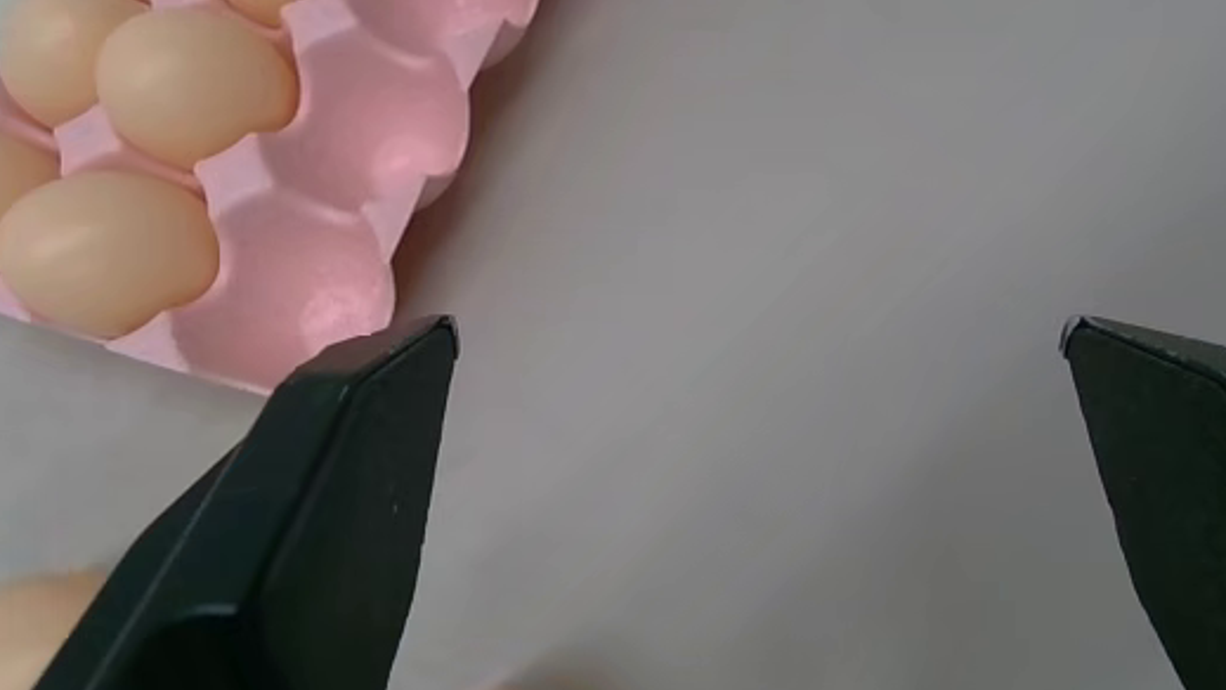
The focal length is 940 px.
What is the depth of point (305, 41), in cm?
22.3
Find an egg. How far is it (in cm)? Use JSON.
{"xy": [102, 251], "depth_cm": 20.1}
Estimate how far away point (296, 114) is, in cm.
22.5
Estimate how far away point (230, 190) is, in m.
0.211
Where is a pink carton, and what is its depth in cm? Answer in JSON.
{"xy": [312, 202], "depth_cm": 21.8}
